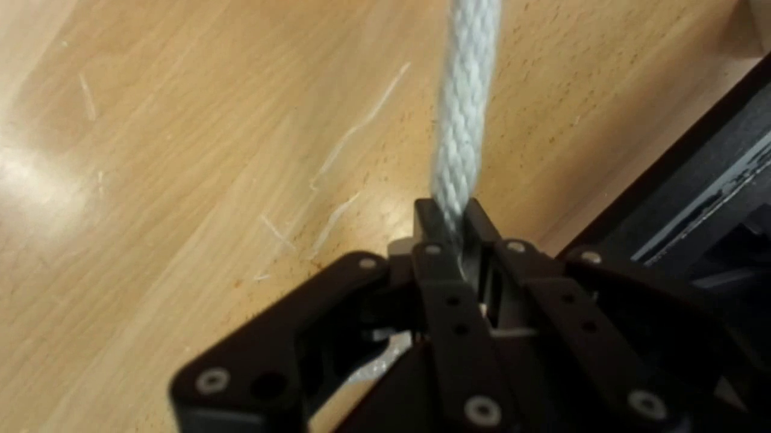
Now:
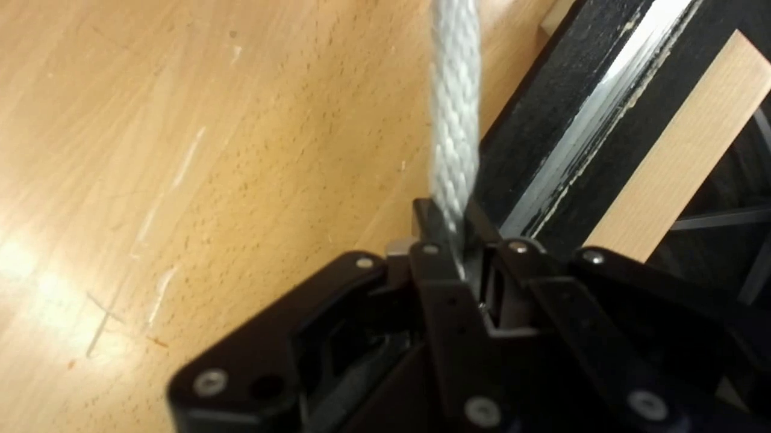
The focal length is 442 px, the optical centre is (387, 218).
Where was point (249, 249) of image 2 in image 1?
[420, 188]
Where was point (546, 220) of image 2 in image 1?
[723, 202]
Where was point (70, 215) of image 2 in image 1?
[259, 142]
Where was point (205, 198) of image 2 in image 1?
[393, 137]
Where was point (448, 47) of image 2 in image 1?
moved
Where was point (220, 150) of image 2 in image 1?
[419, 89]
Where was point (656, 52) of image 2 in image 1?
out of view
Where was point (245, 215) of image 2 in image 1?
[425, 156]
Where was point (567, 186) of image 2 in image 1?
[753, 175]
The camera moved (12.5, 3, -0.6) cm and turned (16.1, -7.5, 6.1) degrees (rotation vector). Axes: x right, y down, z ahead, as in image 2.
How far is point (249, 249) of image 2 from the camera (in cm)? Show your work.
In image 1: (420, 188)
Lens distortion: small
Corrected for the turn = (420, 188) rotated by (-16.1, 7.5, -6.1) degrees = (484, 308)
Disparity in x = 484 - 249 = 235 px
Pixels from centre = 484 - 387 = 97 px
Depth = (focal length * move right - pixels from centre * move ahead) / disparity = (442 * 12.5 - 97 * (-0.6)) / 235 = (5525 - (-58.2)) / 235 = 5583.2 / 235 = 23.8 cm
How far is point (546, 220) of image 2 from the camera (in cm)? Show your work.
In image 1: (723, 202)
Lens distortion: small
Corrected for the turn = (723, 202) rotated by (-16.1, 7.5, -6.1) degrees = (836, 289)
Disparity in x = 836 - 546 = 290 px
Pixels from centre = 836 - 387 = 449 px
Depth = (focal length * move right - pixels from centre * move ahead) / disparity = (442 * 12.5 - 449 * (-0.6)) / 290 = (5525 - (-269.4)) / 290 = 5794.4 / 290 = 20.0 cm
